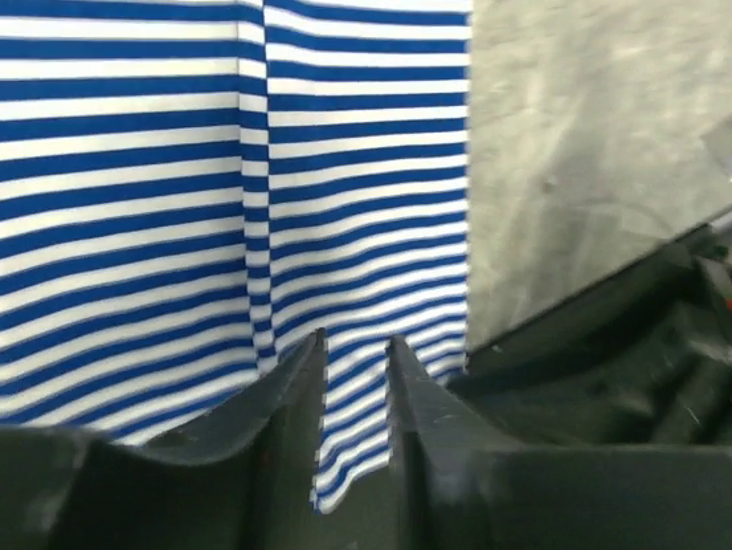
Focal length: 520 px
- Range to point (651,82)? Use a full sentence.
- The estimated depth of point (651,82) from the camera is 298 millimeters.
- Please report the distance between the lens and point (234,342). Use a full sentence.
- From the lens, point (234,342) is about 191 millimeters away.
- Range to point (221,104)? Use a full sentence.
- The image puts point (221,104) at a depth of 167 millimeters.
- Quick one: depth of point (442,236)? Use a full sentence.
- From the look of it, point (442,236) is 226 millimeters from the camera.
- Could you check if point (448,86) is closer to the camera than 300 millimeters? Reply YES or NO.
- YES.
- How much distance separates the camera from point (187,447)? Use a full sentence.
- The scene depth at point (187,447) is 69 millimeters.
